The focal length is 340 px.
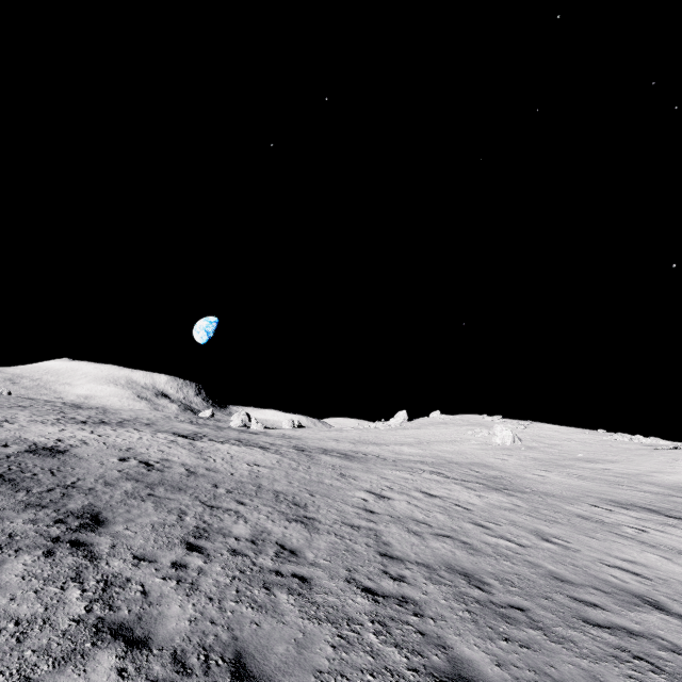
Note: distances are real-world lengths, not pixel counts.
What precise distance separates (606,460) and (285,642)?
39.9 m

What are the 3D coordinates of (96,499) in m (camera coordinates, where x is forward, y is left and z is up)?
(9.02, 6.47, -4.19)

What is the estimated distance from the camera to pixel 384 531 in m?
10.0

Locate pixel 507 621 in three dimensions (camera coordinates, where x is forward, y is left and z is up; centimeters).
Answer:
(582, -285, -479)

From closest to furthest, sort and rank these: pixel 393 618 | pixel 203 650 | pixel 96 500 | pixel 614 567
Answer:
pixel 203 650, pixel 393 618, pixel 96 500, pixel 614 567

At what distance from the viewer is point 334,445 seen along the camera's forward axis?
39.5 metres

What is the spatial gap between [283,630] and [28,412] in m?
39.4

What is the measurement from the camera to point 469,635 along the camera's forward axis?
5199 mm

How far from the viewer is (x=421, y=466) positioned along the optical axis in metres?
26.9

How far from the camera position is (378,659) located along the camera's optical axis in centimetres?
432

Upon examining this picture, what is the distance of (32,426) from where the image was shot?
21.7m

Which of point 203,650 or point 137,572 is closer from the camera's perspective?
point 203,650

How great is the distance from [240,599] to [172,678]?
5.92ft

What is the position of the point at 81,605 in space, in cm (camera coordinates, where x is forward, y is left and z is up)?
(442, 336, -343)

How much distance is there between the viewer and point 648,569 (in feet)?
32.2

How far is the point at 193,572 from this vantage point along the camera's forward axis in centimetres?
581

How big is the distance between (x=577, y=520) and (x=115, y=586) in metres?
17.2

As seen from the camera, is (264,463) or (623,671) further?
(264,463)

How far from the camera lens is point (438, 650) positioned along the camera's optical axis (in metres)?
4.70

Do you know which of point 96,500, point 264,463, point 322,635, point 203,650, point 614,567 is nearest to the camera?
point 203,650

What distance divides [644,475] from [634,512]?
13.8 meters

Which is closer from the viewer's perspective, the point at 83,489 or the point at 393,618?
the point at 393,618

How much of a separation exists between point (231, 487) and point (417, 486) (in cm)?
1004
